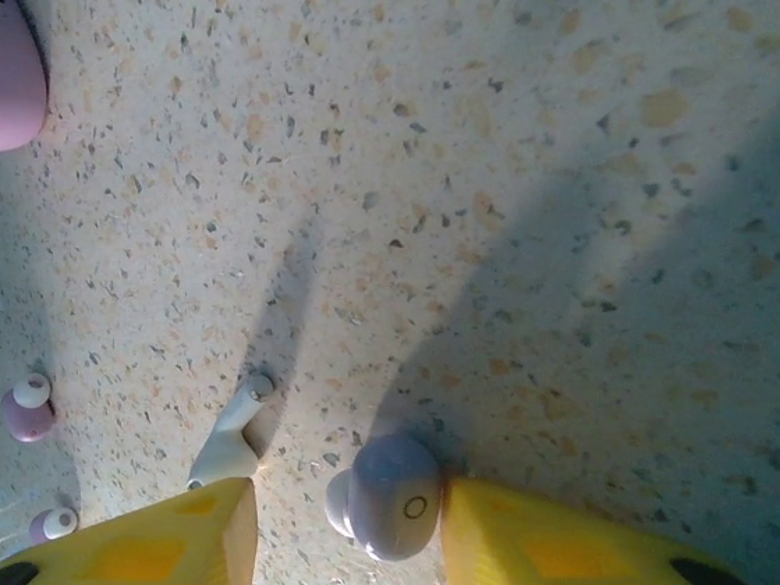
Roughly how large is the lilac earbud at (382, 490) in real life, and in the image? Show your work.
Actual span ~ 1.9 cm
Endpoints: (353, 461), (430, 538)
Span in pixels = sqrt((430 - 353)**2 + (538 - 461)**2) = 109 px
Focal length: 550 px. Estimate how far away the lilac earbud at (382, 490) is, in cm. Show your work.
Distance = focal length * actual span / span in pixels = 550 * 1.9 / 109 = 9.6 cm
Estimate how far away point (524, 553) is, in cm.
6.7
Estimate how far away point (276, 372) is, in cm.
11.6
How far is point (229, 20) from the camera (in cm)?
9.7
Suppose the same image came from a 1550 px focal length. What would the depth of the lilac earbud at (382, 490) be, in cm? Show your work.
Distance = focal length * actual span / span in pixels = 1550 * 1.9 / 109 = 27.0 cm
